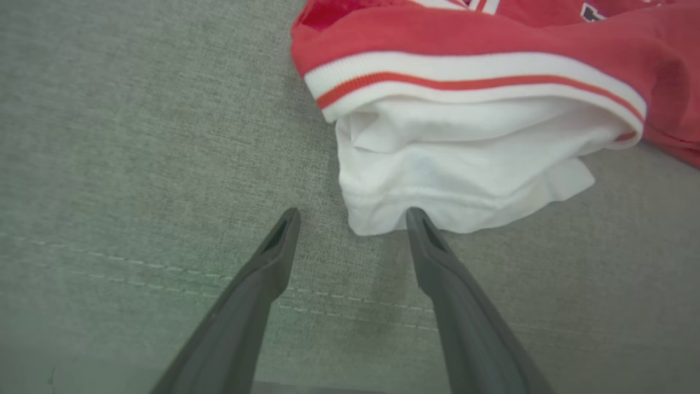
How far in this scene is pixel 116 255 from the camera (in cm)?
9.4

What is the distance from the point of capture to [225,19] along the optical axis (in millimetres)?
110

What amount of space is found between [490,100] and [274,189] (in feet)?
0.282

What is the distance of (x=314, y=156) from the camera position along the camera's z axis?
10.9 cm

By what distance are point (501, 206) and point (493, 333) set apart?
6.8 cm

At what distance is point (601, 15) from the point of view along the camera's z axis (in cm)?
16.0

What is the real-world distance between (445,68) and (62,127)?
0.137 m

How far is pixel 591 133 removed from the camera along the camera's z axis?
109mm

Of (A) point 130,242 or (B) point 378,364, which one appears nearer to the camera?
(A) point 130,242

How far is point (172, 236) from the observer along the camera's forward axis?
97mm

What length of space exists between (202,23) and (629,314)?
261 millimetres

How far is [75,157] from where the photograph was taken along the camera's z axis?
3.54 inches

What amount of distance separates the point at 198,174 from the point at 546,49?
13.8 centimetres

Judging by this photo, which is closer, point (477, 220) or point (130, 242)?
point (130, 242)

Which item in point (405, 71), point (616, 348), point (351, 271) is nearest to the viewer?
point (405, 71)

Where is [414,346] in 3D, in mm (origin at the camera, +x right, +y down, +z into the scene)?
(29, 62, 118)

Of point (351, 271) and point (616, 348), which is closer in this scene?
point (351, 271)

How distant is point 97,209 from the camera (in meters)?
0.092

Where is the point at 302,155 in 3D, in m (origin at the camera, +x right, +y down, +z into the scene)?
(-0.019, -0.022, 0.108)

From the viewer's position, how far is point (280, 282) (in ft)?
0.281

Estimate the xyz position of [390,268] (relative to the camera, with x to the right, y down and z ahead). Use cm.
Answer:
(1.7, 2.6, 11.6)

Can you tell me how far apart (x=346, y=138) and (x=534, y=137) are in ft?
0.260

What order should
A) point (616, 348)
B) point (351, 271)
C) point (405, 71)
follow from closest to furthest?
point (405, 71)
point (351, 271)
point (616, 348)
